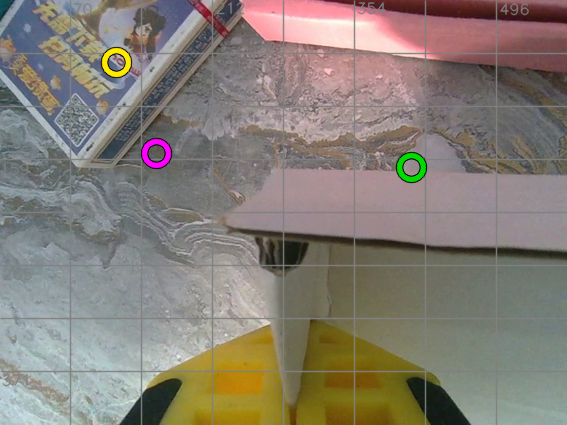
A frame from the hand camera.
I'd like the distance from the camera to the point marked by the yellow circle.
0.117 metres
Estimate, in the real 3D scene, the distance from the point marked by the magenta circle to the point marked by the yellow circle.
0.035 metres
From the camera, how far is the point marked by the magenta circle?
0.137 metres
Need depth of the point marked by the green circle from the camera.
0.118 metres
